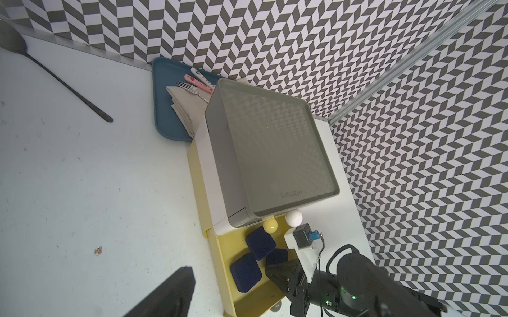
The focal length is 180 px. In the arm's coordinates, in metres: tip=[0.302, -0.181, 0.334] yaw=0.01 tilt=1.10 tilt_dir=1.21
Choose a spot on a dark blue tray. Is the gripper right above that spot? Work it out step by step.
Dark blue tray: at (164, 115)
Going straight down, the gripper lands at: (169, 275)
Error right in the picture ≈ -0.087 m
Error up in the picture ≈ 0.302 m
Picture right, in the arm's axes = (cos(yaw), sin(yaw)) = (cos(0.01), sin(0.01)) = (1.000, 0.010)
Picture up, in the arm's axes = (-sin(yaw), cos(yaw)) = (-0.010, 1.000)
Move = error right × picture right + error up × picture up = -0.087 × (1.000, 0.010) + 0.302 × (-0.010, 1.000) = (-0.090, 0.301) m
Target = tip + move = (0.302, -0.181) + (-0.090, 0.301) = (0.212, 0.120) m
Distance to move = √((-0.090)² + 0.301²) = 0.314 m
Lined up (within 0.02 m)? 0.314 ≥ 0.02, so no
